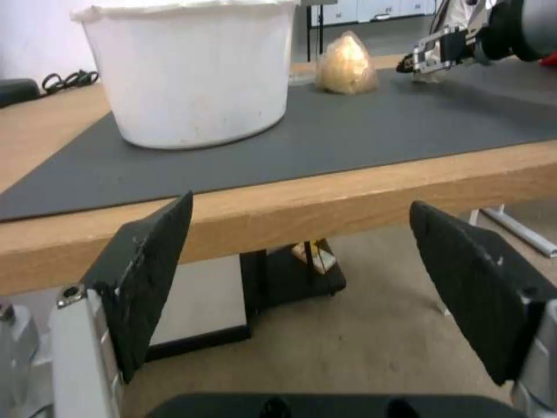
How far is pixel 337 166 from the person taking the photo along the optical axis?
0.718 ft

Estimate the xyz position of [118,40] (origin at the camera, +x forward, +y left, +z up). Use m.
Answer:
(0.212, 0.120, 0.096)

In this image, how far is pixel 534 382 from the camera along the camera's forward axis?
0.237ft

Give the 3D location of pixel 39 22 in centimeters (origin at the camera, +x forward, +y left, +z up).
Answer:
(68.1, 57.9, 34.0)

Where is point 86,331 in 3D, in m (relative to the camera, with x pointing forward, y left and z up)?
(0.066, 0.045, -0.022)

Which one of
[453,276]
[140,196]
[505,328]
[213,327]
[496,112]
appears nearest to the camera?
[505,328]

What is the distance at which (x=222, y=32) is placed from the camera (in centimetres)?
21.7

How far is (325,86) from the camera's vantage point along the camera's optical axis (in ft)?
1.38

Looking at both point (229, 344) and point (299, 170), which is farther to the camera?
point (229, 344)

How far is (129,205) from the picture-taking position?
190 millimetres

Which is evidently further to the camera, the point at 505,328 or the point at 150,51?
the point at 150,51

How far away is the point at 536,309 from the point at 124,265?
0.11m

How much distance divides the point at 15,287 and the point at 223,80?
6.88 inches

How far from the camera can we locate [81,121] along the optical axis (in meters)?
0.38

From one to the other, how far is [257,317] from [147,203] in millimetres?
1087

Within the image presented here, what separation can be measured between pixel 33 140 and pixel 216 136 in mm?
236

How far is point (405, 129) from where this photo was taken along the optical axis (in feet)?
0.91

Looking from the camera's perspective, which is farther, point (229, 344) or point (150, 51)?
point (229, 344)

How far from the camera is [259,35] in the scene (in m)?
0.23

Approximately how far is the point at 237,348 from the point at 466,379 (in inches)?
32.95

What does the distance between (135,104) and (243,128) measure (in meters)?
0.09

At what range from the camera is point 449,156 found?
228 millimetres

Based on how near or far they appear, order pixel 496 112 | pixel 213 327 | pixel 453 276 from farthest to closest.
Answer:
pixel 213 327 > pixel 496 112 > pixel 453 276
